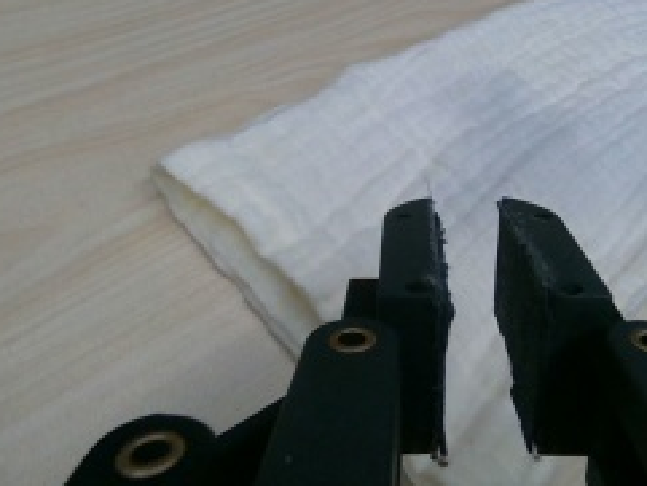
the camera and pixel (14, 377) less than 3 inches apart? no
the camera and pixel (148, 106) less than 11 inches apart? yes
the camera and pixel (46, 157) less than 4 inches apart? no
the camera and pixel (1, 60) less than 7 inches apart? no
